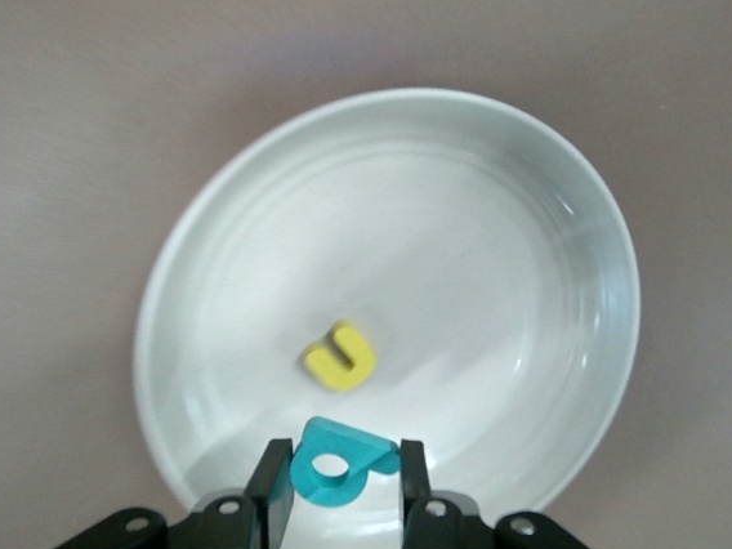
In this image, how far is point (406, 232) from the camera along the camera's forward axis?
0.641 ft

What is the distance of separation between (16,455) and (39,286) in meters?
0.069

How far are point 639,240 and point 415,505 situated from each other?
0.174 meters

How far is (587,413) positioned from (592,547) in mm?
102

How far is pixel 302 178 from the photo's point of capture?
17.9 cm

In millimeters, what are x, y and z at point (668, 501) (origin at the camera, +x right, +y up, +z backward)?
(172, -129, -272)

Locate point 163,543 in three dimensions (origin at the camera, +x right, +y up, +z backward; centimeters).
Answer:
(-4.5, -6.0, -11.0)

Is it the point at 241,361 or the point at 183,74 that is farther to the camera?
the point at 241,361

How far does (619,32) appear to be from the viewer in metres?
0.200

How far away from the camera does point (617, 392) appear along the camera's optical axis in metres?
0.216

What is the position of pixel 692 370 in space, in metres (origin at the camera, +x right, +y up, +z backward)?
(0.171, -0.050, -0.252)

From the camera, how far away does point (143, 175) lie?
17.7 cm

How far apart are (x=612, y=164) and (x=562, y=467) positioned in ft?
0.457

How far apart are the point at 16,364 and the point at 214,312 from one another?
7.4cm

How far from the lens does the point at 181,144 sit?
177mm

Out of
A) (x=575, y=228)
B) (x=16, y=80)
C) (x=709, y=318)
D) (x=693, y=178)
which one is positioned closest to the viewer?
(x=16, y=80)

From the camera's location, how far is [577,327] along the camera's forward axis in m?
0.216

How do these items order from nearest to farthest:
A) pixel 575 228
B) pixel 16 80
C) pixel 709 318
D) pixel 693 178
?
1. pixel 16 80
2. pixel 575 228
3. pixel 693 178
4. pixel 709 318

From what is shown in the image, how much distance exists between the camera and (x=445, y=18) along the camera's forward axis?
0.608ft

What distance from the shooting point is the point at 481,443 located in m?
0.228

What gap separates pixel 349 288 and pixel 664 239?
0.151 metres

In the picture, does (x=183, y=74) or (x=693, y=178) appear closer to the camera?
(x=183, y=74)
